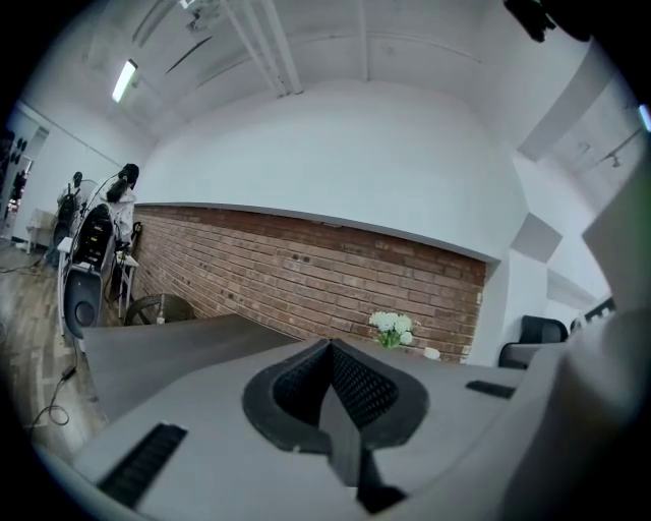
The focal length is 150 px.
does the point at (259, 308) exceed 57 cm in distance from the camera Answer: Yes.
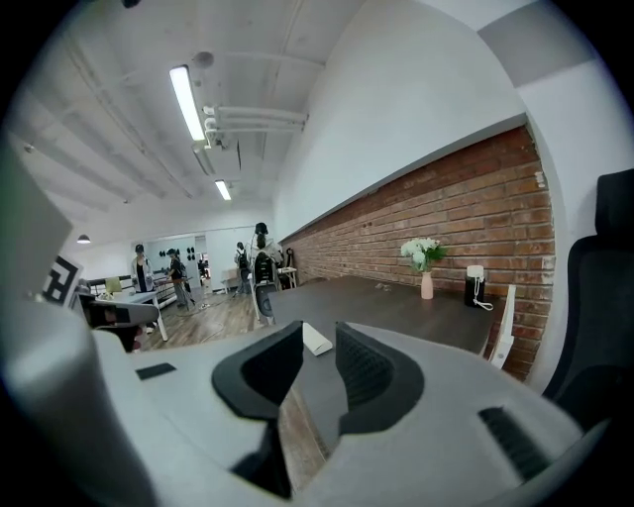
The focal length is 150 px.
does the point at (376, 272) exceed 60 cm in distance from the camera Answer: Yes.
